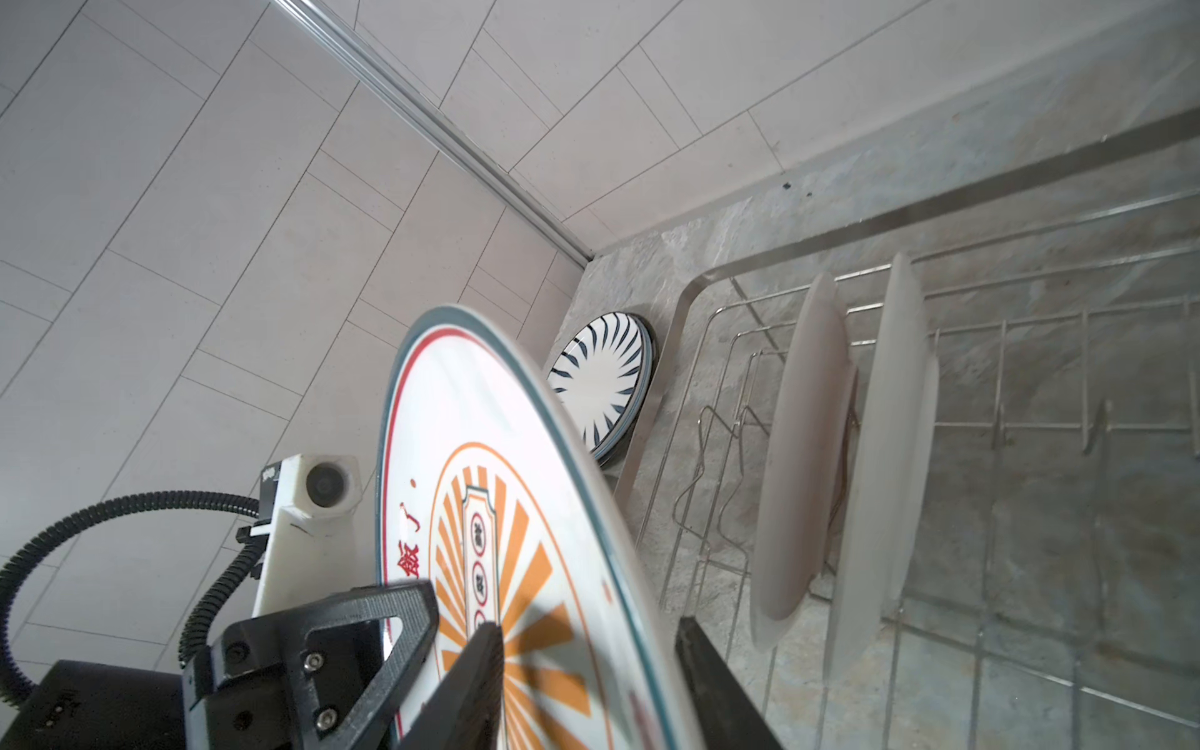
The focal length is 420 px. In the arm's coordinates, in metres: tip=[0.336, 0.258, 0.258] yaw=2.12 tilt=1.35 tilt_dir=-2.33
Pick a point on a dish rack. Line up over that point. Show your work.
Dish rack: pixel (1010, 657)
Going straight down, the gripper lands at: (583, 638)
Error right in the picture ≈ 0.047 m
Error up in the picture ≈ 0.031 m, after correcting for the viewing angle (in raw pixels, the point is below the landing spot)
Picture right, in the arm's axes = (cos(yaw), sin(yaw)) = (cos(2.12), sin(2.12)) = (-0.522, 0.853)
Picture up, in the arm's axes = (-sin(yaw), cos(yaw)) = (-0.853, -0.522)
Move = error right × picture right + error up × picture up = 0.047 × (-0.522, 0.853) + 0.031 × (-0.853, -0.522) = (-0.051, 0.024) m
New position = tip + move = (0.336, 0.258) + (-0.051, 0.024) = (0.285, 0.282) m
Distance to move = √((-0.051)² + 0.024²) = 0.056 m
Lined up to begin with (within 0.02 m)? 0.056 ≥ 0.02, so no
